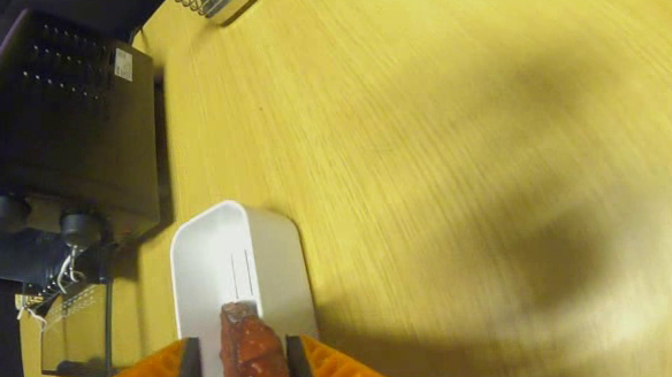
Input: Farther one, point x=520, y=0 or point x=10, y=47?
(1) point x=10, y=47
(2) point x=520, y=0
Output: (1) point x=10, y=47
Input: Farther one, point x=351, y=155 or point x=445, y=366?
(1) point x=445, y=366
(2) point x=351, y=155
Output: (2) point x=351, y=155
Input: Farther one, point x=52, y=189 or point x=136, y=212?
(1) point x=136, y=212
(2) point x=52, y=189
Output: (1) point x=136, y=212
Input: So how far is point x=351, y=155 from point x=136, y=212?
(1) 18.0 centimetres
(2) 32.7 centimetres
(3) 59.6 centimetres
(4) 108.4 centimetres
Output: (1) 18.0 centimetres
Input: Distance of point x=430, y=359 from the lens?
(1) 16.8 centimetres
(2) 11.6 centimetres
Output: (1) 16.8 centimetres
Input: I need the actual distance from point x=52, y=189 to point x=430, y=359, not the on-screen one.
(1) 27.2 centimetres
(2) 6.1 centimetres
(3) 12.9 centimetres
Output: (1) 27.2 centimetres
